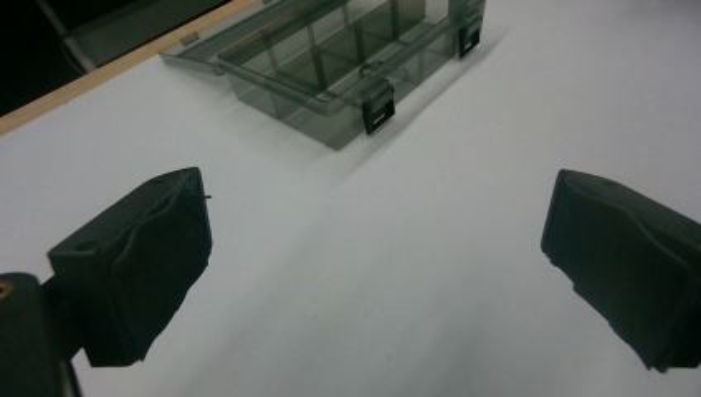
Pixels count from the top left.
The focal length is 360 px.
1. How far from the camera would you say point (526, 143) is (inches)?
approx. 9.0 in
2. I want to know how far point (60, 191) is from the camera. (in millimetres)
approx. 264 mm
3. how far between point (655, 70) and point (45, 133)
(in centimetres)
approx. 50.4 cm
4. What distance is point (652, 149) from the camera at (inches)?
approx. 8.3 in
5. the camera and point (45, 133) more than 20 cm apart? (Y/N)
Y
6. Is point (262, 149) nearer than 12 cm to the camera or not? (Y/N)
N
